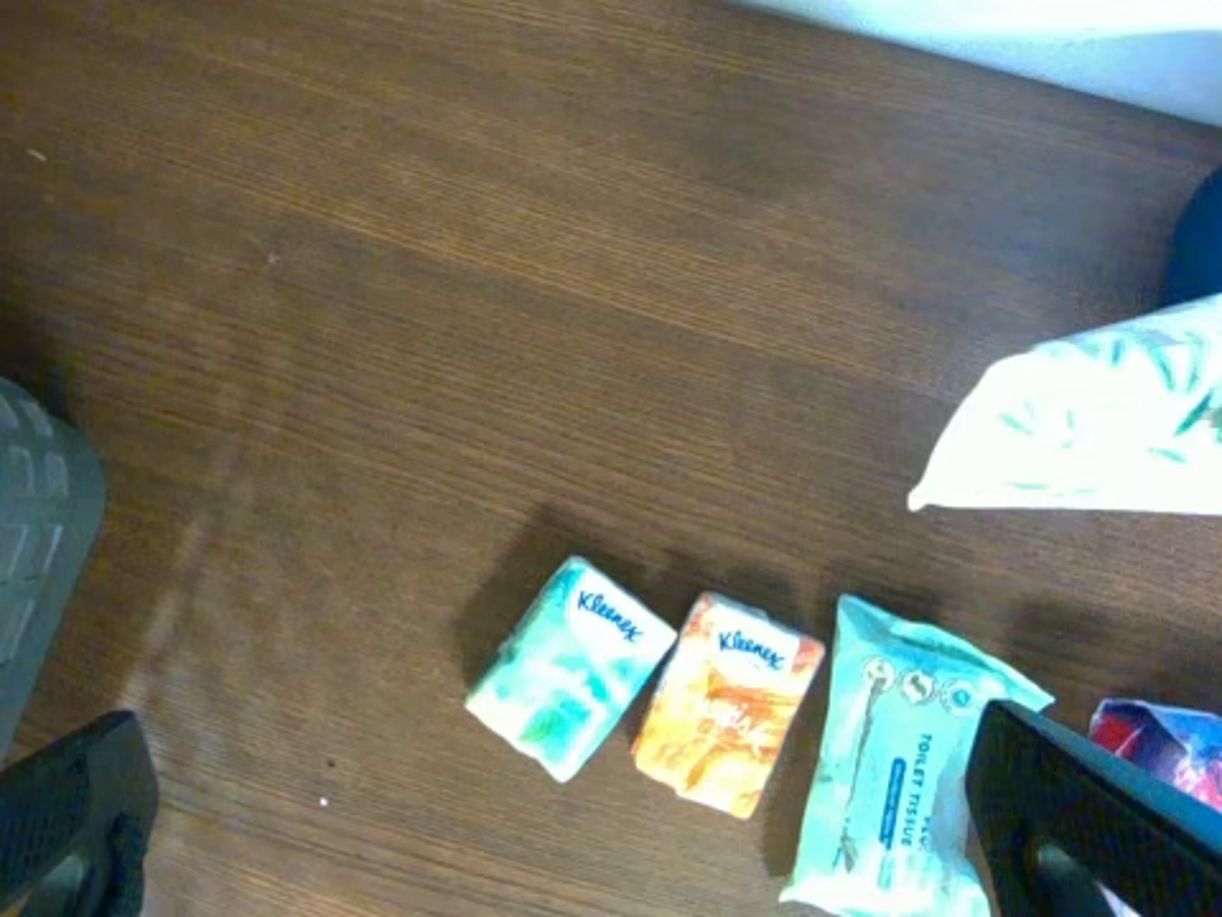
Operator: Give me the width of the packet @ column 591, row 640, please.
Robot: roughly 0.053 m
